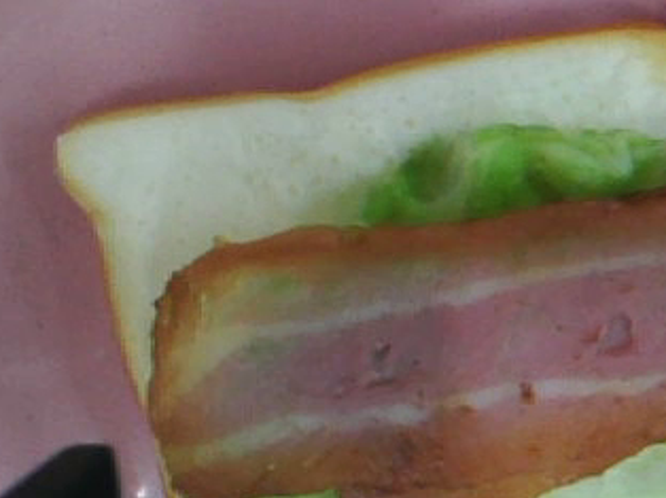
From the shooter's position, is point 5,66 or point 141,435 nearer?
point 5,66

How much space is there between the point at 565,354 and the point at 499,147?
3.5 centimetres

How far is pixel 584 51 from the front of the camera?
0.17 meters

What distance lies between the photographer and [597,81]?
17.1 centimetres

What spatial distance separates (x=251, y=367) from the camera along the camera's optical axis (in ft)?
0.53

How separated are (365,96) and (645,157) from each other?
4.7 cm

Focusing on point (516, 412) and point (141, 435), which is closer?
point (516, 412)

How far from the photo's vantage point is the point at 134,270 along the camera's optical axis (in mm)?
163

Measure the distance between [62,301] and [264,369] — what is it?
0.139 ft

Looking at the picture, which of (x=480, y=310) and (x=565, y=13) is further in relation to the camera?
(x=565, y=13)

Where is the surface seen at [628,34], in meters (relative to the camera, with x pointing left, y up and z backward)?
(-0.050, 0.036, -0.173)

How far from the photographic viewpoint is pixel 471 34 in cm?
18.4

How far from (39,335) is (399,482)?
0.07 meters

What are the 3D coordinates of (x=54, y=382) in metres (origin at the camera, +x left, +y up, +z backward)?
(0.047, -0.023, -0.185)

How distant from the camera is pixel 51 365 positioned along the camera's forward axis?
184 millimetres

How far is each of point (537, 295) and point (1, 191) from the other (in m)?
0.09

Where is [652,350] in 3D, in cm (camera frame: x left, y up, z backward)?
(-5.3, -1.7, -16.9)

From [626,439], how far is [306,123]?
7.6cm

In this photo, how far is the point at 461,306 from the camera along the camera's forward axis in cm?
16.3

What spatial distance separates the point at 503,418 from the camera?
0.548ft

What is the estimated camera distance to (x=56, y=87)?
0.566ft
